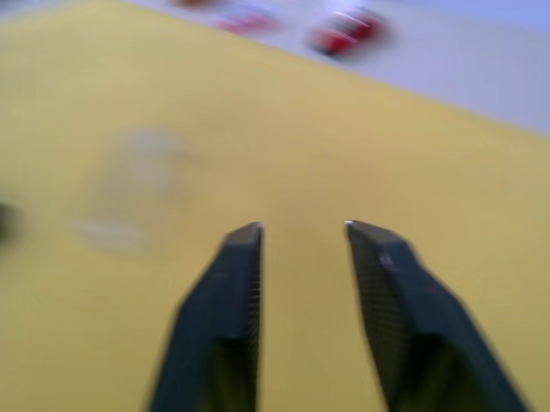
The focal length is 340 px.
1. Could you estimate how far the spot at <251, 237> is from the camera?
8.1 centimeters
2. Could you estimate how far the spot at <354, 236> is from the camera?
9.3 centimeters
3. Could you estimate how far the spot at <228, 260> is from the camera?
7.3 centimeters
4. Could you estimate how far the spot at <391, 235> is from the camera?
8.0 centimeters
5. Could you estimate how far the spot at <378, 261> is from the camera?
7.4 centimeters
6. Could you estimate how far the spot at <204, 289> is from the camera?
6.7 centimeters
